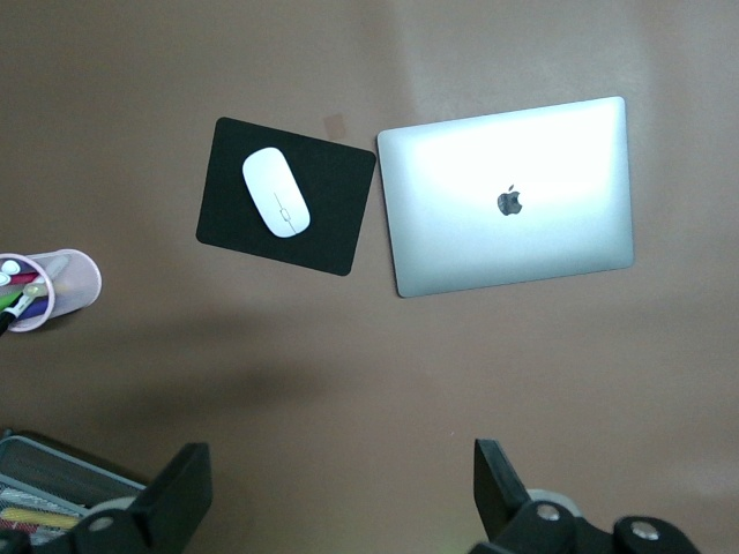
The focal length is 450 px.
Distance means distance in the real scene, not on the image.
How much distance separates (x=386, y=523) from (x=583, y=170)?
1.800 feet

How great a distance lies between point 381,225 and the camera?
57.3 centimetres

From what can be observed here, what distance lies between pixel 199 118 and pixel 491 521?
0.570m

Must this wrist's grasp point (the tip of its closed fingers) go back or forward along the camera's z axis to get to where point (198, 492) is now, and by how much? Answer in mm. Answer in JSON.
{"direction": "back", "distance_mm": 26}

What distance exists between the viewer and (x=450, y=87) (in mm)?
544

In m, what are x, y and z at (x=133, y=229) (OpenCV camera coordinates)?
(-0.314, -0.069, 0.583)

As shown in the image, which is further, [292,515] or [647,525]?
[292,515]

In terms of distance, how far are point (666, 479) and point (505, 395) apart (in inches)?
10.23

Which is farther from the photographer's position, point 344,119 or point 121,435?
point 121,435

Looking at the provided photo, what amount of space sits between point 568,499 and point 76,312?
0.728 meters

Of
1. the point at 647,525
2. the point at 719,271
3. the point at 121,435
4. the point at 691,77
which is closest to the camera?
the point at 647,525

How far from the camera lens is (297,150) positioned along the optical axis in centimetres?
56.0

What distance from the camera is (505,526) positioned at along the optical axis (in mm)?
108

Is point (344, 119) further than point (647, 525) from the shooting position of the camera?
Yes

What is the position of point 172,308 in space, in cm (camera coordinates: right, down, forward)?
(-26.9, 3.6, 59.9)

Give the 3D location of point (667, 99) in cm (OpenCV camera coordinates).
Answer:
(35.8, -22.1, 53.8)

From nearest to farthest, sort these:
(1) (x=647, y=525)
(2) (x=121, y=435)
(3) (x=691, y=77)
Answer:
(1) (x=647, y=525) → (3) (x=691, y=77) → (2) (x=121, y=435)

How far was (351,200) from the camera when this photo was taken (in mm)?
569

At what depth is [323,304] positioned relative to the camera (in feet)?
1.940

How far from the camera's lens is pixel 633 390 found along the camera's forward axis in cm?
59.7

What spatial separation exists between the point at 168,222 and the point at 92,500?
15.43 inches

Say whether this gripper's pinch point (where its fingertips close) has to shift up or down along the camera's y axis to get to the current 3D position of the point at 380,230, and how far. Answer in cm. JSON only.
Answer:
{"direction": "up", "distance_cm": 12.8}

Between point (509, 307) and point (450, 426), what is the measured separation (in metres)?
0.182

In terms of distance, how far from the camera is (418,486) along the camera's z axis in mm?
628

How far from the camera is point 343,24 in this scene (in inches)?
21.10

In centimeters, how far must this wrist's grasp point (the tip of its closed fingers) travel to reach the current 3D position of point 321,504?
54.2

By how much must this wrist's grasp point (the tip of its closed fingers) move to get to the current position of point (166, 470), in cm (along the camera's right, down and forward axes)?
(-4.9, -0.8, -3.6)
